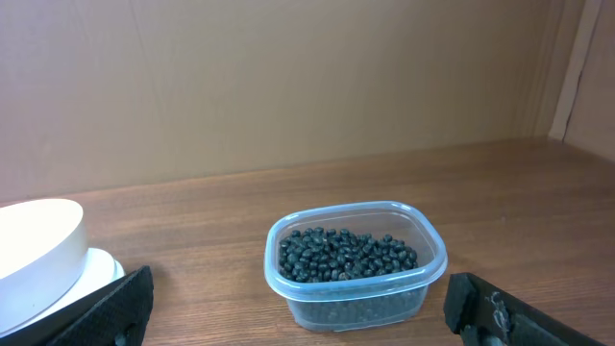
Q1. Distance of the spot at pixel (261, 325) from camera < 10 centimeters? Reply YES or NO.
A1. NO

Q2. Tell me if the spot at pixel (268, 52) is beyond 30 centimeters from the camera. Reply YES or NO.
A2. YES

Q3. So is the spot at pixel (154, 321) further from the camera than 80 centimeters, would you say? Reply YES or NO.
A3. NO

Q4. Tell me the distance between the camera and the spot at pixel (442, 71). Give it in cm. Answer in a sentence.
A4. The depth is 59.5 centimeters.

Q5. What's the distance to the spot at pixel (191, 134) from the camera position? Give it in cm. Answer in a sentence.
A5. The spot at pixel (191, 134) sits about 60.9 centimeters away.

